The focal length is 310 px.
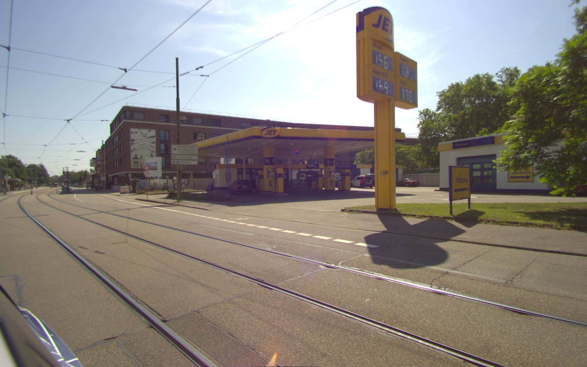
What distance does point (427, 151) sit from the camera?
57.6m

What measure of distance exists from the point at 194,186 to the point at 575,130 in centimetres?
4381

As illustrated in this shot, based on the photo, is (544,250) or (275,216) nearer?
(544,250)

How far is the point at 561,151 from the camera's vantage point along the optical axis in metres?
10.3

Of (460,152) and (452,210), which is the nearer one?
(452,210)

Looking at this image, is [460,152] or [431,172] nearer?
[460,152]

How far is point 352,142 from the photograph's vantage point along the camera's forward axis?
28.9 meters

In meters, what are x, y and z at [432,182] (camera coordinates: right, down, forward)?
(21.83, -0.04, 46.44)

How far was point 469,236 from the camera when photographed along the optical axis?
785 centimetres

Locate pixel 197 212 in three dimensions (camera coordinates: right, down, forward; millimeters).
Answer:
(-5166, 1663, 17222)

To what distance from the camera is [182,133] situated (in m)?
70.0

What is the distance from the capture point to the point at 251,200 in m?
25.2

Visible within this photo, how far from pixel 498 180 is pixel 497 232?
19290 mm

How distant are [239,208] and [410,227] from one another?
1152 cm

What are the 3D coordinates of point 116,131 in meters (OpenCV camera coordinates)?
(-42.02, -11.89, 74.06)

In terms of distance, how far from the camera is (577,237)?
278 inches

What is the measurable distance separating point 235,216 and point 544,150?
40.1ft

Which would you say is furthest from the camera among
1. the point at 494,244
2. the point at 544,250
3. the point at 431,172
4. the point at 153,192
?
the point at 431,172

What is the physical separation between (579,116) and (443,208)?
16.1 ft

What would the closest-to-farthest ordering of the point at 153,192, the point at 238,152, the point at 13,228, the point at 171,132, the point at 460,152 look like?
the point at 13,228 → the point at 460,152 → the point at 238,152 → the point at 153,192 → the point at 171,132

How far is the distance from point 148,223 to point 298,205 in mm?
9690

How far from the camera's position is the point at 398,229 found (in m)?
9.16

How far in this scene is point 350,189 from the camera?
97.0ft
